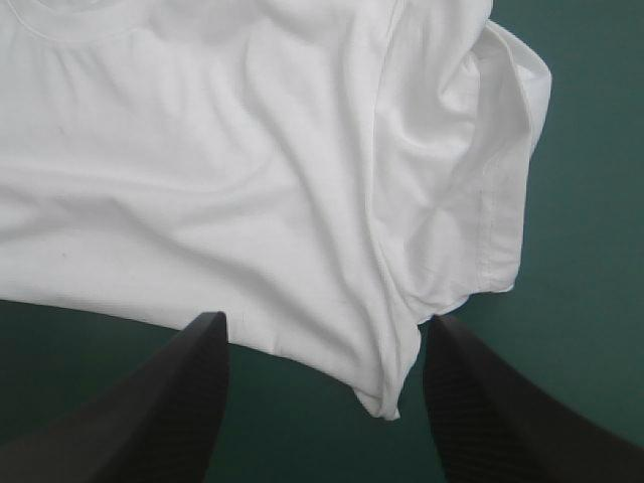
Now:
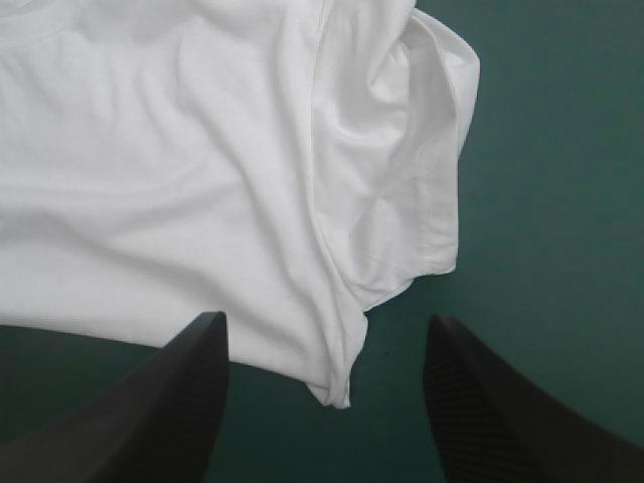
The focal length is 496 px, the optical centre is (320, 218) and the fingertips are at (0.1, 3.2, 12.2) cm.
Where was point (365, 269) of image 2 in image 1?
[422, 281]
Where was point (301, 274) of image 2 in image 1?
[355, 280]
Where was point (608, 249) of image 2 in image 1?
out of view
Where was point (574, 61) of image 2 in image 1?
out of view
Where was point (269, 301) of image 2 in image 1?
[324, 304]
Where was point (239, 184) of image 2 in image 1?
[299, 187]
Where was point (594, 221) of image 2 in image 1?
out of view
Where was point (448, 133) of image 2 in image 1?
[519, 147]
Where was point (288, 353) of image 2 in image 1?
[341, 358]
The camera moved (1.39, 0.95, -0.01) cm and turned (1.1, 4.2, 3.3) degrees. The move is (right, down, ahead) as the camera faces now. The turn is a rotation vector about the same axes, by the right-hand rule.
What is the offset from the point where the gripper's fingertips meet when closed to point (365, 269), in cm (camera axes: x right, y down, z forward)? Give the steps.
Match in image 1: (422, 281)
Lens distortion: small
With the camera's turn undone = (422, 281) rotated by (-1.1, -4.2, -3.3) degrees = (389, 285)
Parallax in x = 389 - 365 = 24 px
Pixels from centre = 389 - 320 = 69 px
Depth = (focal length * move right - pixels from centre * move ahead) / parallax = (496 * 1.39 - 69 * (-0.01)) / 24 = (689.44 - (-0.69)) / 24 = 690.13 / 24 = 28.8 cm
Right of the camera = (x - centre x) * depth / focal length = (365 - 320) * 28.8 / 496 = 2.6 cm
Down from the camera = (y - centre y) * depth / focal length = (269 - 218) * 28.8 / 496 = 3.0 cm
From the fingertips = (right, down, depth) - fingertips = (2.6, 3.0, 28.8) - (0.1, 3.2, 12.2) = (2.5, -0.2, 16.6) cm
If I closed now, would that point be between the fingertips? no
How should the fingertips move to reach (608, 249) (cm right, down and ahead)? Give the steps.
Match in image 1: out of view, so can't triangulate
Estimated depth ~ 28.6 cm
Right of the camera ~ 16.4 cm
Down from the camera ~ 1.8 cm
From the fingertips = (right, down, depth) - fingertips = (16.4, 1.8, 28.6) - (0.1, 3.2, 12.2) = (16.3, -1.4, 16.4) cm
If I closed now, would that point be between the fingertips? no
